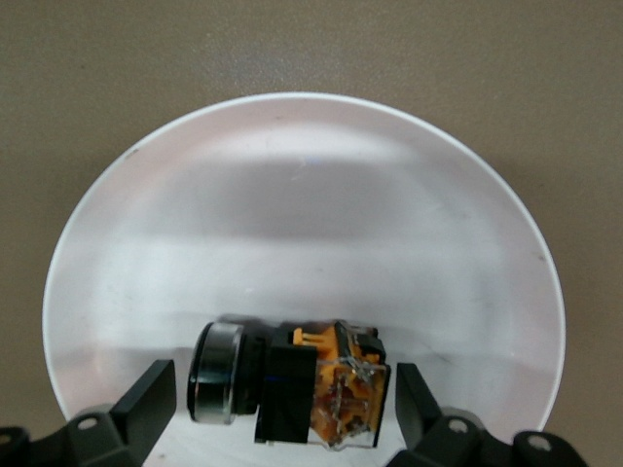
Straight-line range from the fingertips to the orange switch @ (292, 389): 1.6 inches.
